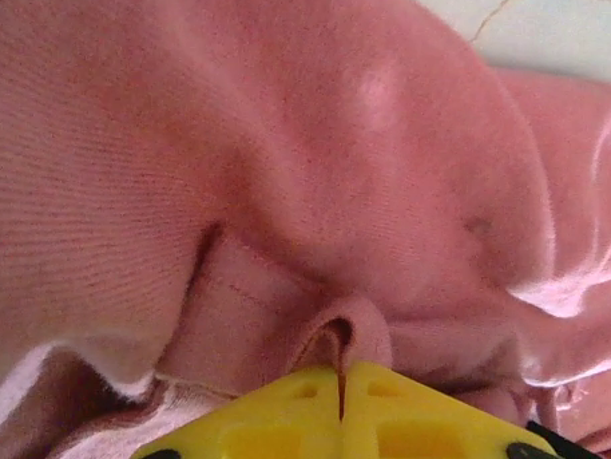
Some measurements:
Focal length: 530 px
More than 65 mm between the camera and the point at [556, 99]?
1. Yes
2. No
1
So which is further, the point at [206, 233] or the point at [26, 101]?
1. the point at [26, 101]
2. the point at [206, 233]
2
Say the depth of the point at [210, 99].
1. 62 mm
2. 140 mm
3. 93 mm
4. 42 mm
3
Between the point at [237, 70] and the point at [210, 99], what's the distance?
8 mm
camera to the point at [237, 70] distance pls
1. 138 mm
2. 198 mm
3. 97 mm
3
